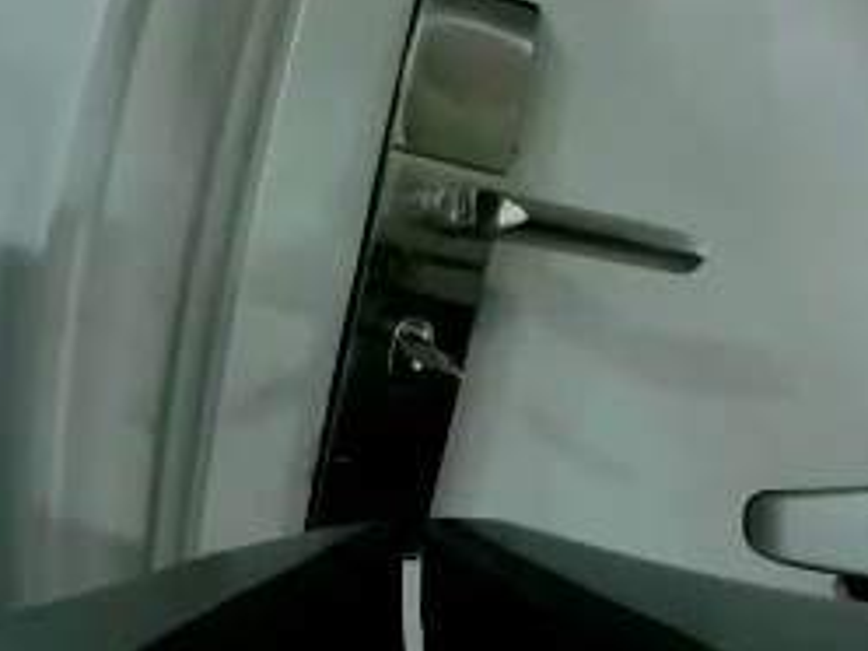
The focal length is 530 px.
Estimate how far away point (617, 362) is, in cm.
30.0
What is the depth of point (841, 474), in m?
0.341
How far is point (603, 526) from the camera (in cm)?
30.7
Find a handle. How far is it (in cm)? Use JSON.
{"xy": [523, 218], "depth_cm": 21.6}
